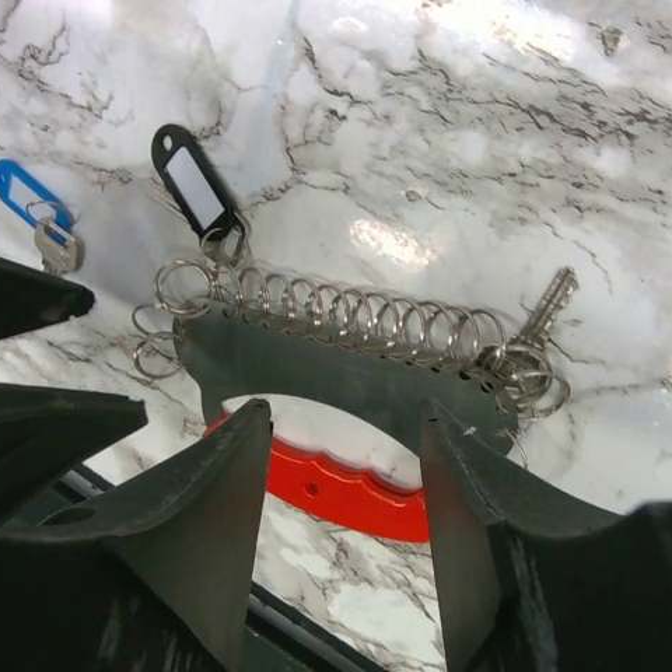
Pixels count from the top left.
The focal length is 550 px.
- If the black tag at x=203, y=199 rolls and bumps the silver key at x=60, y=258, does the silver key at x=60, y=258 get pushed left or right as the camera sees it?
= left
- To have a horizontal scan of the image reach the black tag at x=203, y=199 only after the silver key at x=60, y=258, should it begin at the right or left edge?
= left
